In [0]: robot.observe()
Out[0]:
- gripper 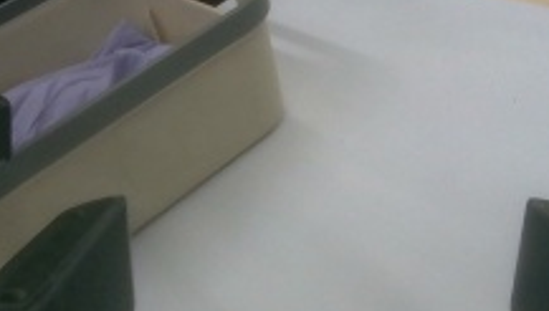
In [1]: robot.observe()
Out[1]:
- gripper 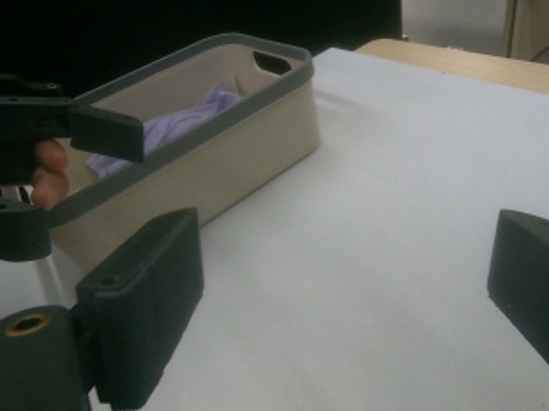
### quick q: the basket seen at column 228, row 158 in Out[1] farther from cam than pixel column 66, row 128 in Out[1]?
Yep

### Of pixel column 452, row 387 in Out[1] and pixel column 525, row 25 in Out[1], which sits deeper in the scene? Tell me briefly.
The farther one is pixel column 525, row 25 in Out[1].

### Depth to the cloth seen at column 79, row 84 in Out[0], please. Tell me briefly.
Somewhere near 39.6cm.

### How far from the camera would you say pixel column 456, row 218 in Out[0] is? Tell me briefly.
Roughly 26.9cm.

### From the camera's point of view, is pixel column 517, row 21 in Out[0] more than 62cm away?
Nope

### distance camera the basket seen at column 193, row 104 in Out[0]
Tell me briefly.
About 30.2cm.

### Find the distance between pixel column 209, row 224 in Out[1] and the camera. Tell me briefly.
Somewhere near 34.7cm.

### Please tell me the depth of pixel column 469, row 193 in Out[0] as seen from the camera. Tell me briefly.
27.9cm or so.

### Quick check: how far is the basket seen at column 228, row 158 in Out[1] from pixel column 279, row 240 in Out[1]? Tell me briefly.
Roughly 8.2cm in a straight line.

